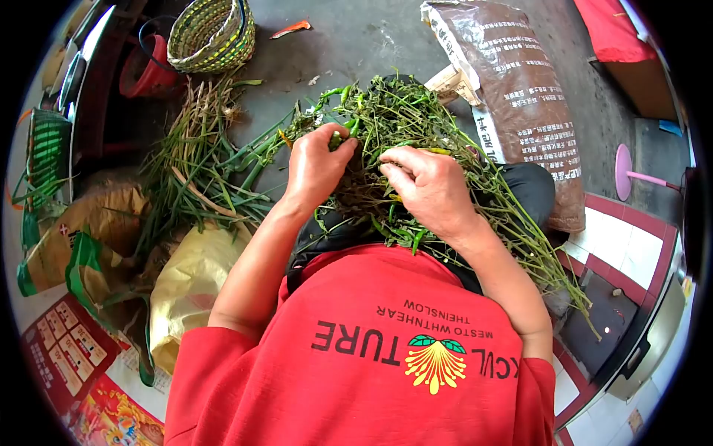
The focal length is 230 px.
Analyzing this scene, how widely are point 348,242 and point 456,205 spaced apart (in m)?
0.182

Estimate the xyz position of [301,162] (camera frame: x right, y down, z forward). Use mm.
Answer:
(-58, -70, 242)

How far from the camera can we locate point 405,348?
0.168 metres

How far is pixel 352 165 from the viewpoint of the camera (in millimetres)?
303

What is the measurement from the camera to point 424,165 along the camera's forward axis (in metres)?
0.200

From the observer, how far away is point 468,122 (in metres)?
0.709

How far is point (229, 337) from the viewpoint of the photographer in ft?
0.681

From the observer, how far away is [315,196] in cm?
24.7

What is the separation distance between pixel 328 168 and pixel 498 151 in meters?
0.572

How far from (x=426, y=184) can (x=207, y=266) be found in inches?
25.66

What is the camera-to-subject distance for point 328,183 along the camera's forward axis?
25.0 centimetres

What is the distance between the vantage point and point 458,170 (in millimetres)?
210

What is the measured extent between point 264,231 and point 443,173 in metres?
0.197

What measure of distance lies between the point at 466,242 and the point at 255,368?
0.220 meters

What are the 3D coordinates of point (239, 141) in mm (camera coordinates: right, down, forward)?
(-417, -308, 720)

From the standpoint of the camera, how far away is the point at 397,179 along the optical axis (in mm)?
235

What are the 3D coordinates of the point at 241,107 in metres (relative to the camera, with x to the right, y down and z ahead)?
(-0.409, -0.429, 0.677)

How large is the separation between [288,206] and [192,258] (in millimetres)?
553
